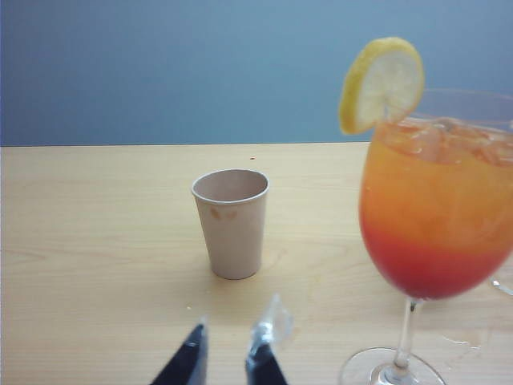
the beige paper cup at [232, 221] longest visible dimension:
11.1 cm.
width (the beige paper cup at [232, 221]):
6.0 cm.
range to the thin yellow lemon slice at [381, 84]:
16.9 cm.
